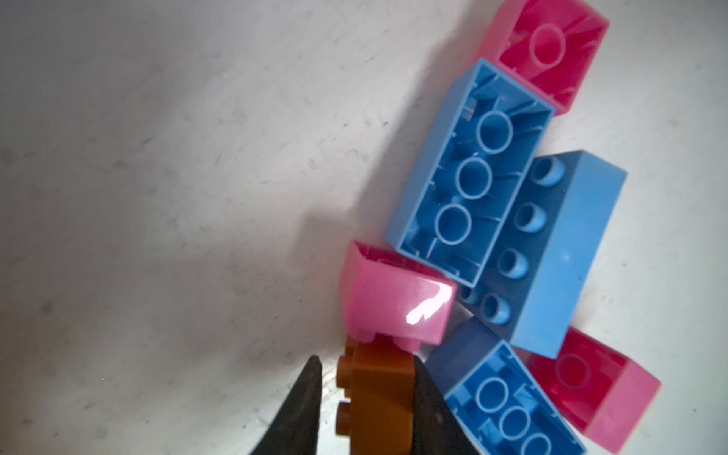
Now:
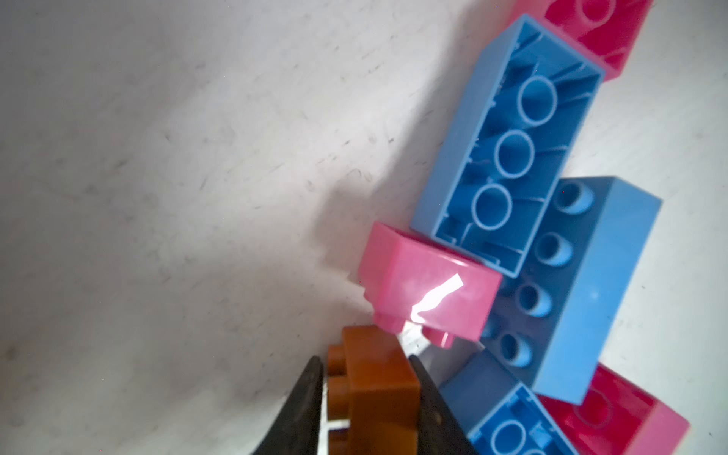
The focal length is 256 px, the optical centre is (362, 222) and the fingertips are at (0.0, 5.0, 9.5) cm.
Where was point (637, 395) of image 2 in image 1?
[612, 357]
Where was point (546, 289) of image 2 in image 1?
[523, 253]
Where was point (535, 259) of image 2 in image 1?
[514, 227]
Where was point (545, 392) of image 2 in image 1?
[521, 346]
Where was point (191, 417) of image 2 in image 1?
[203, 372]
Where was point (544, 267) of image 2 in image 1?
[521, 233]
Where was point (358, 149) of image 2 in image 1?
[356, 131]
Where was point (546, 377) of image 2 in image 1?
[522, 331]
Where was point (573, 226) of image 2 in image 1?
[546, 196]
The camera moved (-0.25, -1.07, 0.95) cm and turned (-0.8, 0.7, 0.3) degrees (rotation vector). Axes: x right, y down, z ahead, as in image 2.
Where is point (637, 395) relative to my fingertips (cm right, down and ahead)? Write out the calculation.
Same point in image 1: (612, 357)
Lens distortion: small
With the camera's turn undone = (612, 357) rotated by (0.8, -0.7, -0.3) degrees = (605, 350)
Shift in y = 350 − 395 = -45 px
Pixels from centre = 350 − 222 = 128 px
Depth = (focal length × move down − pixels from centre × move ahead) / shift = (256 × (-1.07) − 128 × 0.95) / (-45) = (-273.92 − 121.6) / (-45) = -395.52 / (-45) = 8.8 cm
Right of the camera ≈ 9.5 cm
Down from the camera ≈ 5.6 cm
Offset = (right, down, depth) − fingertips = (9.5, 5.6, 8.8) − (0.0, 5.0, 9.5) = (9.5, 0.6, -0.7) cm
Would closing now pinch that exact spot? no
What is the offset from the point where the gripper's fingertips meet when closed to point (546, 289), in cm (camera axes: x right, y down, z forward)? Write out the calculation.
Same point in image 1: (523, 253)
Lens distortion: small
With the camera's turn undone = (523, 253) rotated by (0.8, -0.7, -0.3) degrees = (519, 248)
Shift in y = 248 − 289 = -41 px
Pixels from centre = 248 − 222 = 26 px
Depth = (focal length × move down − pixels from centre × move ahead) / shift = (256 × (-1.07) − 26 × 0.95) / (-41) = (-273.92 − 24.7) / (-41) = -298.62 / (-41) = 7.3 cm
Right of the camera = (x − centre x) × depth / focal length = (546 − 362) × 7.3 / 256 = 5.2 cm
Down from the camera = (y − centre y) × depth / focal length = (289 − 222) × 7.3 / 256 = 1.9 cm
Offset = (right, down, depth) − fingertips = (5.2, 1.9, 7.3) − (0.0, 5.0, 9.5) = (5.2, -3.1, -2.2) cm
Would closing now pinch that exact spot? no
